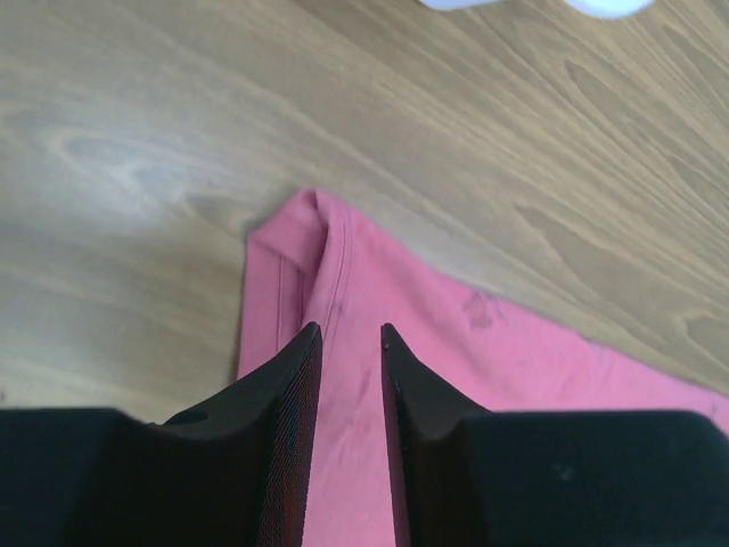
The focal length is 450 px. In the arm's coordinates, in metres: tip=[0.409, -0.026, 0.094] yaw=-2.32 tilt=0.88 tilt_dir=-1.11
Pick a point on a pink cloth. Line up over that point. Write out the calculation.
Pink cloth: pixel (322, 267)
Where the gripper would land: (296, 302)
Gap right in the image ~ 0.011 m
Gap up in the image ~ 0.017 m
Image right, in the arm's axes = (cos(yaw), sin(yaw)) = (cos(-2.32), sin(-2.32)) = (-0.681, -0.732)
Image up, in the arm's axes = (-sin(yaw), cos(yaw)) = (0.732, -0.681)
Move = gap right * image right + gap up * image up = 0.011 * (-0.681, -0.732) + 0.017 * (0.732, -0.681) = (0.005, -0.020) m
Goal = tip + move = (0.409, -0.026) + (0.005, -0.020) = (0.414, -0.046) m
Length of the move = sqrt(0.005**2 + (-0.020)**2) = 0.021 m
Lined up already (within 0.02 m)? 0.021 >= 0.02, so no
